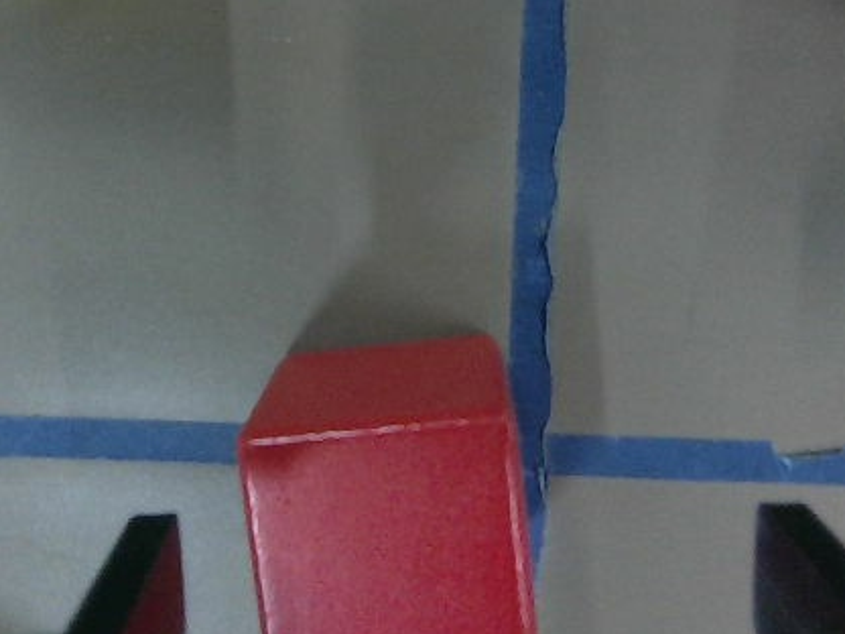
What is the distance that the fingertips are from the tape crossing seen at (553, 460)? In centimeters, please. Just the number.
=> 5.7
